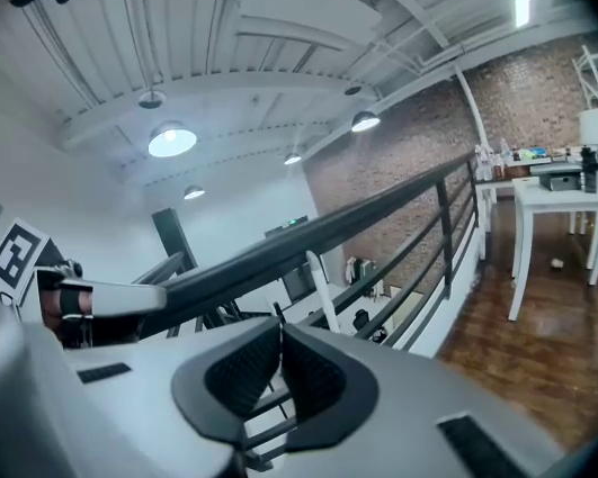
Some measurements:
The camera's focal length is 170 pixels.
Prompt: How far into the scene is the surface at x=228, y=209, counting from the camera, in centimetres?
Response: 520.1

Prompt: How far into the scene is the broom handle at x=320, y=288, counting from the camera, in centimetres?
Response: 32.8

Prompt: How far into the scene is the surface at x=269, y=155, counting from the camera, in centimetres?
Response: 575.2

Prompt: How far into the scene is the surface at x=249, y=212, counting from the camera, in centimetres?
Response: 557.7

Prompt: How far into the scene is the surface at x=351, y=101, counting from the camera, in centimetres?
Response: 368.1

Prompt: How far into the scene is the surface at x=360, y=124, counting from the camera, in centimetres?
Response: 259.3

